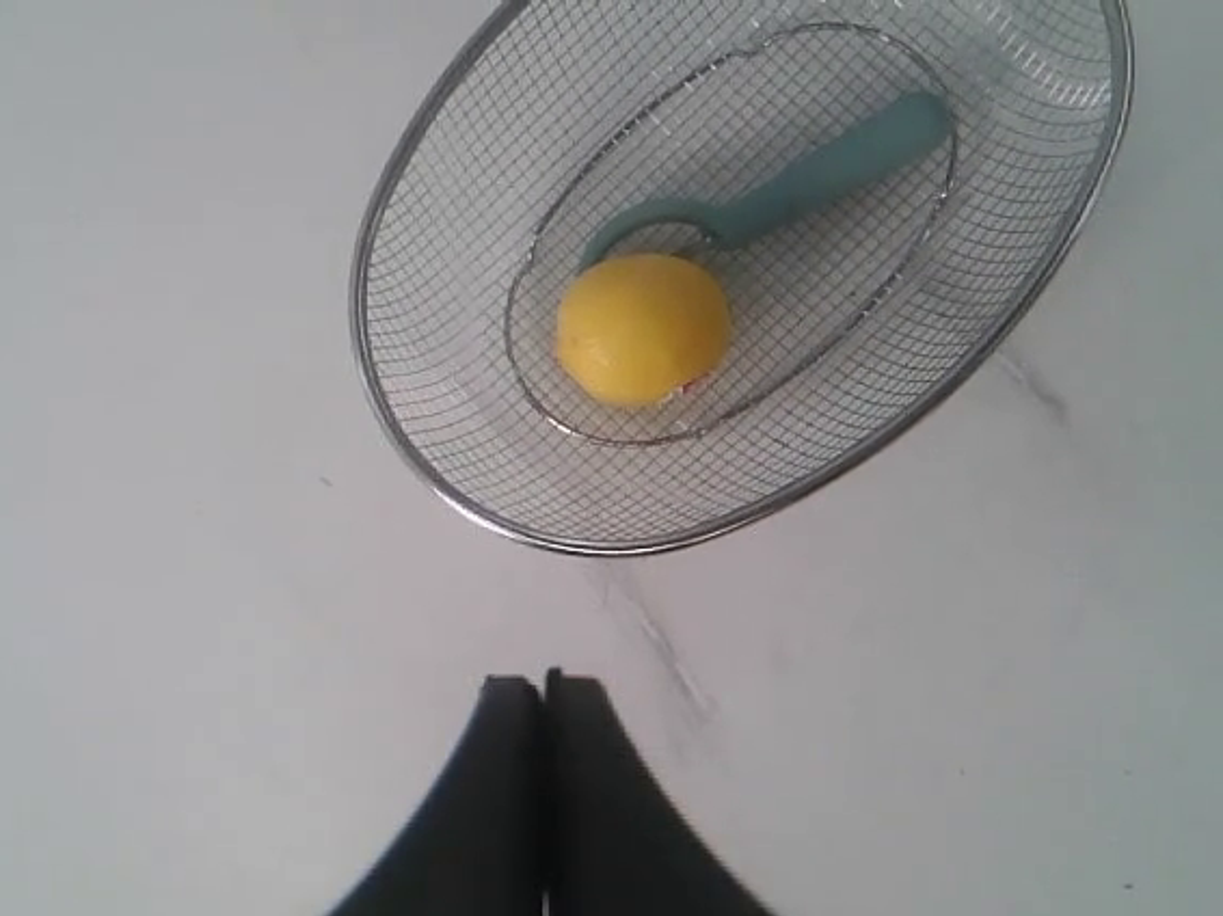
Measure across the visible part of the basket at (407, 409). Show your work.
Actual size: about 24.6 cm
Edges: (353, 278), (1051, 278)
Size in the image = 1051 - 353 = 698 px
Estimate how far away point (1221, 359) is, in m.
0.407
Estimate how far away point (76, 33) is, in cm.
51.6
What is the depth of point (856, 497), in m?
0.423
